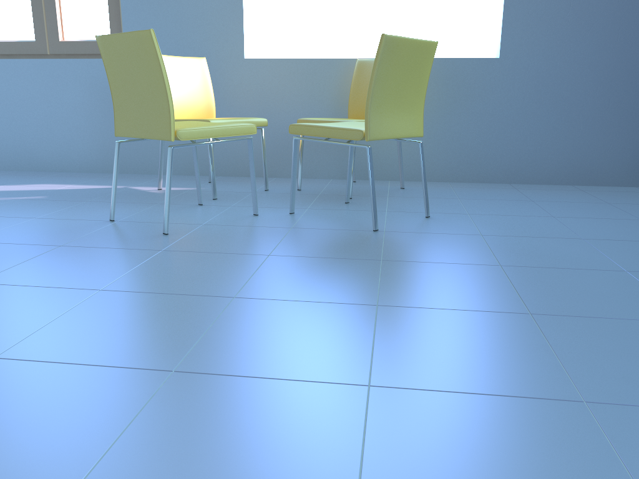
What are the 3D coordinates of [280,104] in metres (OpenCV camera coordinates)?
(-0.24, -0.82, 3.35)

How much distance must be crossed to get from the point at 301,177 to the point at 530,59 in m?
1.46

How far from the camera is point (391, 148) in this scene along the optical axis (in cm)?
332

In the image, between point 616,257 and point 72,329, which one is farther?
point 616,257

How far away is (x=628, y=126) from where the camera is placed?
311 cm

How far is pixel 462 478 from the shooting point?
72cm

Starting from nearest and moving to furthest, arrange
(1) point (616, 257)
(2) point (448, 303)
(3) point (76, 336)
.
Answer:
(3) point (76, 336) → (2) point (448, 303) → (1) point (616, 257)

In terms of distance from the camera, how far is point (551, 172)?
3230 mm

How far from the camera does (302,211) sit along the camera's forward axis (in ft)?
7.99

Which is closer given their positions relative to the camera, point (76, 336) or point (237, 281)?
point (76, 336)

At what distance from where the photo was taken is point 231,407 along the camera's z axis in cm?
88

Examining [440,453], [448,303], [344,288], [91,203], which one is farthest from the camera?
[91,203]

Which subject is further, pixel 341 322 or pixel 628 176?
pixel 628 176

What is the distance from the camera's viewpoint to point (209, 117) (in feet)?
10.1

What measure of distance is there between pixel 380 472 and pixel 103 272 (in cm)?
110

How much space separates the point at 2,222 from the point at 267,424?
1.80 metres

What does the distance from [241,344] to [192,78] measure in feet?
7.29

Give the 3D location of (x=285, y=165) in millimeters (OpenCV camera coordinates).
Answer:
(-211, -459, 3436)

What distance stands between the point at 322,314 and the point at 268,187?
5.83 feet

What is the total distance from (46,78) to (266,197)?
1.83 m

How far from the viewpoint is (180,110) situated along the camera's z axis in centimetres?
292

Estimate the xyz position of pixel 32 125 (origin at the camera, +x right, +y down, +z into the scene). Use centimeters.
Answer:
(-187, -74, 360)

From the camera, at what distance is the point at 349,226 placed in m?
2.14
